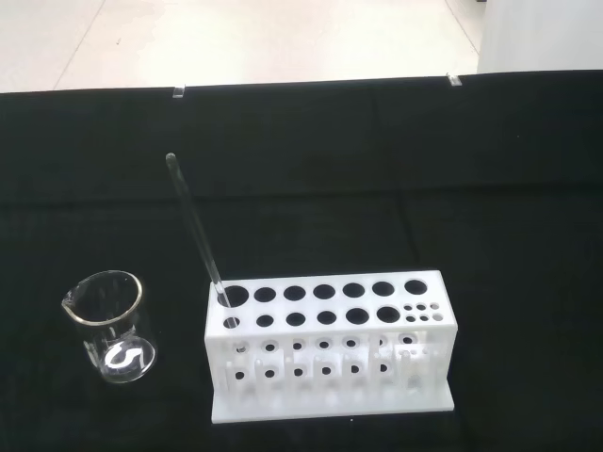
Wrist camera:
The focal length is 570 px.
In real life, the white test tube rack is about 0.228 meters long.
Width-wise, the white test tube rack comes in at 0.132 meters.
